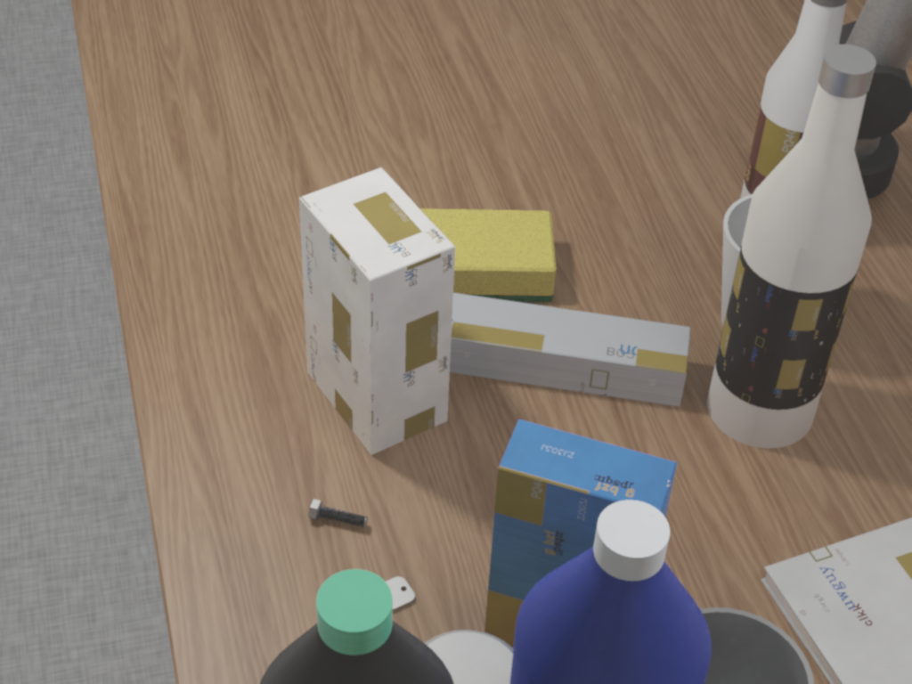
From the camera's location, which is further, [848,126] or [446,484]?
[446,484]

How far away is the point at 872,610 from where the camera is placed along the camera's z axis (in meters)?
0.981

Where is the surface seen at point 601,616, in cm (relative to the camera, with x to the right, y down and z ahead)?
(6.1, 11.6, 65.6)

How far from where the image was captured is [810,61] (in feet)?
3.711

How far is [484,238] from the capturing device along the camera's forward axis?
3.891ft

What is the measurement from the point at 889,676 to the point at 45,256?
1784mm

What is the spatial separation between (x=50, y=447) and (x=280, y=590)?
1.261 metres

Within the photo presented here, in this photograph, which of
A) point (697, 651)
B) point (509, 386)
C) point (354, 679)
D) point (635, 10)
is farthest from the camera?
point (635, 10)

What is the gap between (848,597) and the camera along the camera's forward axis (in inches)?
38.88

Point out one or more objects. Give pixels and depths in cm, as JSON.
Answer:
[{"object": "bottle", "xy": [796, 268], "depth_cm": 97.4}]

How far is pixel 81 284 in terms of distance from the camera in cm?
240.3

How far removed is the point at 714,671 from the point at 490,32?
0.730 meters

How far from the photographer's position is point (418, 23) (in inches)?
56.99

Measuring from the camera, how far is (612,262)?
122.4 cm

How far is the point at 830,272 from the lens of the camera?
0.976 m

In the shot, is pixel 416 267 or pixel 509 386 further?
pixel 509 386

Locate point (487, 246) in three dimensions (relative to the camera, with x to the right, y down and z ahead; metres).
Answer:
(0.024, -0.072, 1.180)

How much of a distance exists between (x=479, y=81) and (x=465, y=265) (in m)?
0.284
